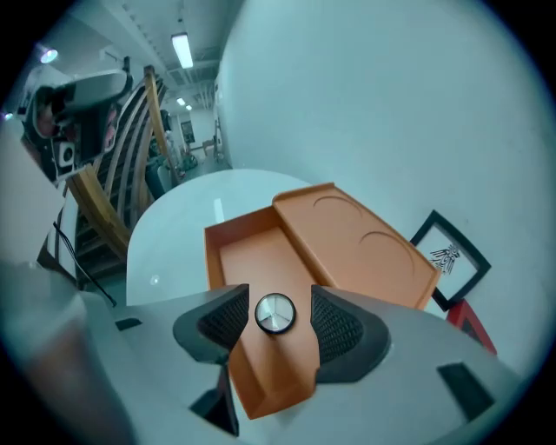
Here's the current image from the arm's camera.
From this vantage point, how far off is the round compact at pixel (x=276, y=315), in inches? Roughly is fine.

It's 5 inches away.

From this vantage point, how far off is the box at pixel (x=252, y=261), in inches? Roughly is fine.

It's 8 inches away.

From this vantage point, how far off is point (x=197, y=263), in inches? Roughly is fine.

It's 8 inches away.

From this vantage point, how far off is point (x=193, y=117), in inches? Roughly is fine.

It's 110 inches away.

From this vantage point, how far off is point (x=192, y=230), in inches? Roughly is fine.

It's 11 inches away.

